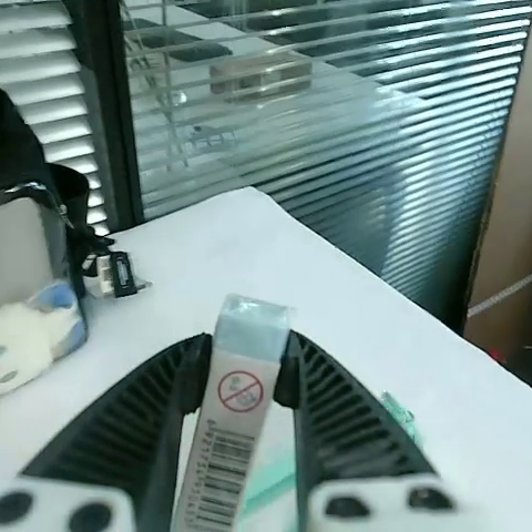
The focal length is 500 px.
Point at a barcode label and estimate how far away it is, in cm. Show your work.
Pixel: (232, 449)
Opposite edges: (204, 478), (244, 487)
Size in pixels = sqrt((244 - 204)**2 + (487 - 478)**2) = 41 px
Actual size ~ 1.1 cm
Depth = focal length * actual size / size in pixels = 500 * 1.1 / 41 = 13.4 cm
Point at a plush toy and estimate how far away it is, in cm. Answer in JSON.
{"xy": [16, 343], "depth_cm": 37.6}
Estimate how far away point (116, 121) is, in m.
0.564
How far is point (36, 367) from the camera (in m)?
0.399
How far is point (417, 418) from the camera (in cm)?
40.6
